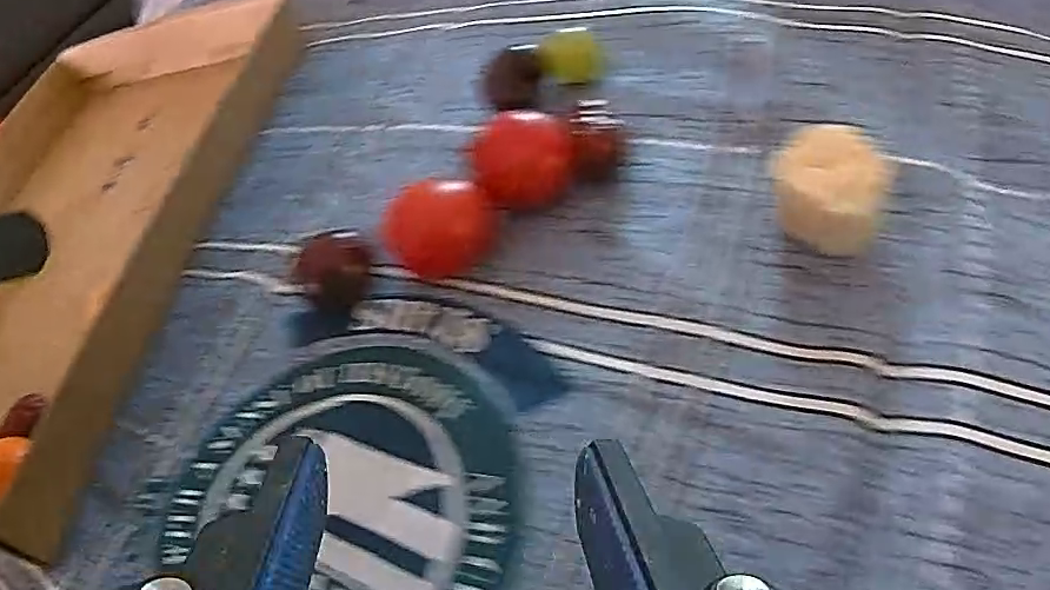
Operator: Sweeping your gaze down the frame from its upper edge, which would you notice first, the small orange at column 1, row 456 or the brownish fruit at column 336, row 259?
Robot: The brownish fruit.
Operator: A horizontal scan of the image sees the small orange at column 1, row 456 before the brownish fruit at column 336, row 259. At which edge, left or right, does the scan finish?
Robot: Right.
